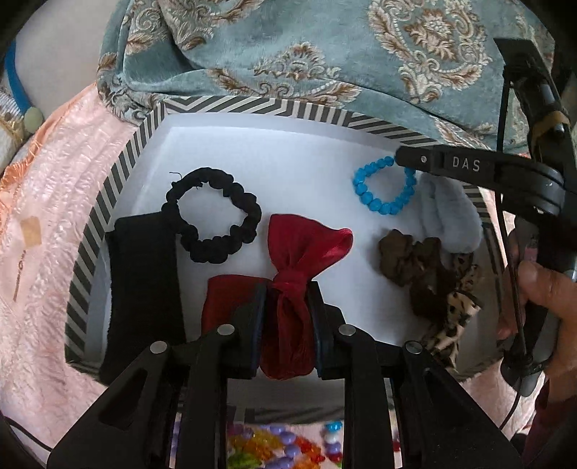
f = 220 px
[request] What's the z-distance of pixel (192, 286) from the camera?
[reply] 12.9 cm
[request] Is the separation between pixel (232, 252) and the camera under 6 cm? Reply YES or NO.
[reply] NO
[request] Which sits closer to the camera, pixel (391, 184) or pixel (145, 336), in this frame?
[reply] pixel (145, 336)
